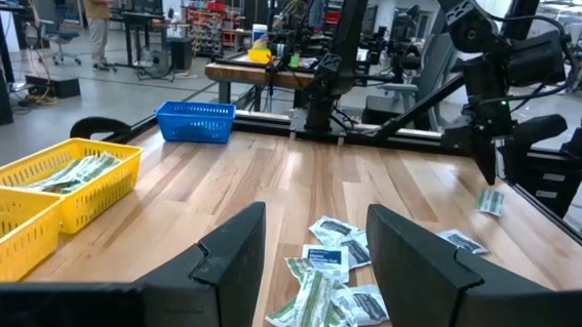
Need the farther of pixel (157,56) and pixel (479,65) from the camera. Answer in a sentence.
Pixel (157,56) is more distant.
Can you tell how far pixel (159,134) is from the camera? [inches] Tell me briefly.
Somewhere near 27.9 inches.
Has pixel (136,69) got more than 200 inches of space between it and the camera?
no
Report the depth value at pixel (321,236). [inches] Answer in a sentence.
The camera is 16.2 inches from pixel (321,236).
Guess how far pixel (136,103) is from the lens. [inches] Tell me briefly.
Depth: 133.0 inches.
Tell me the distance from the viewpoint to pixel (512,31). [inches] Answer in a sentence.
The depth is 24.8 inches.
